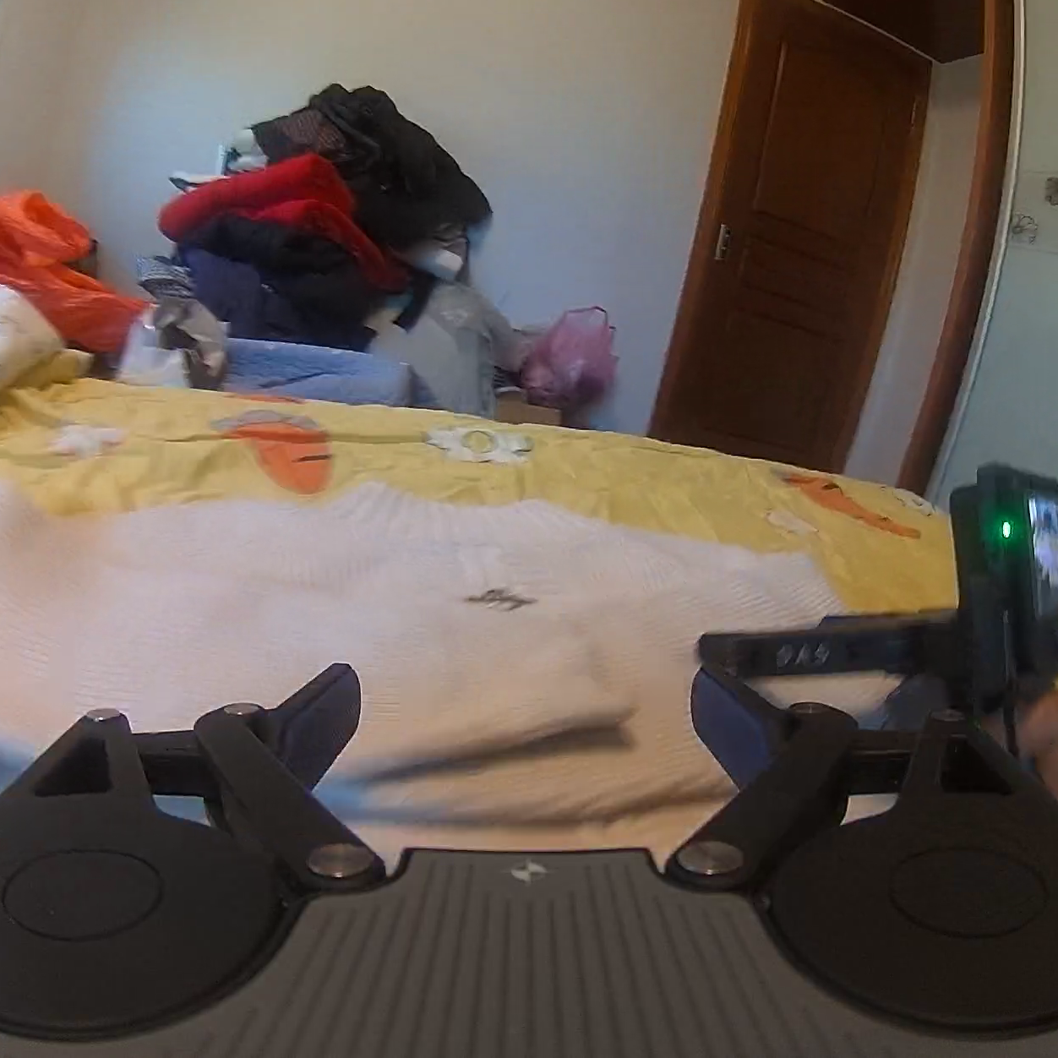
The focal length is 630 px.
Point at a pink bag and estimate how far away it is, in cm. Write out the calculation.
Position in the image: (569, 365)
Edges: (563, 315), (574, 409)
Size in pixels = sqrt((574 - 563)**2 + (409 - 315)**2) = 95 px
Actual size ~ 31.0 cm
Distance from the camera = focal length * actual size / size in pixels = 630 * 31.0 / 95 = 205.6 cm
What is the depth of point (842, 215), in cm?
206.7
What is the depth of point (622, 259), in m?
2.15
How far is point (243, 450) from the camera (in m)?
0.42
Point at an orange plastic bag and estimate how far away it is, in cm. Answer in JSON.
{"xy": [20, 239], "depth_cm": 55.8}
